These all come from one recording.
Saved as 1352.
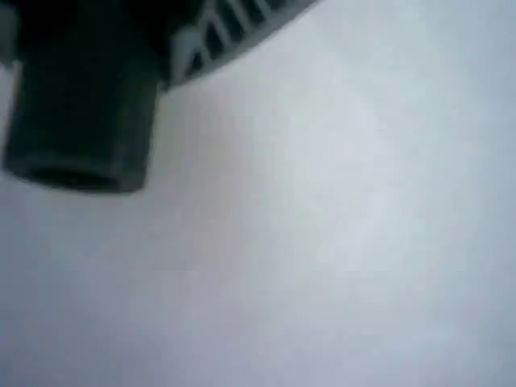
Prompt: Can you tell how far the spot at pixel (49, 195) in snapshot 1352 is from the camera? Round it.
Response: approx. 15 centimeters

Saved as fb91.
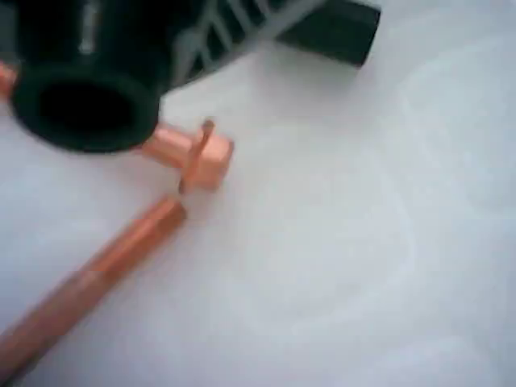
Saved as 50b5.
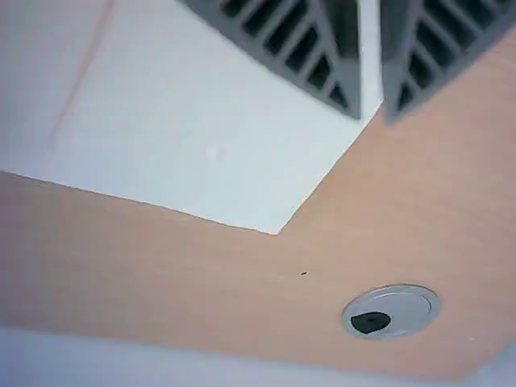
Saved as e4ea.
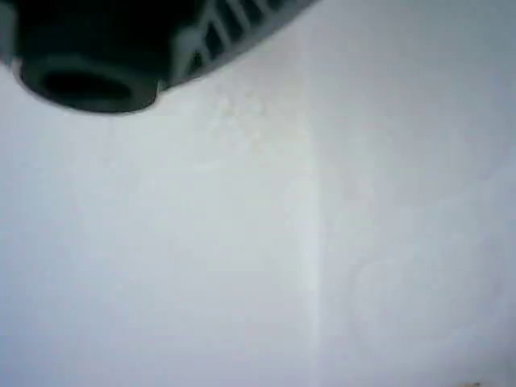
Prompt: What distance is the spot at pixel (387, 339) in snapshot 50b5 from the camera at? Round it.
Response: approx. 32 centimeters

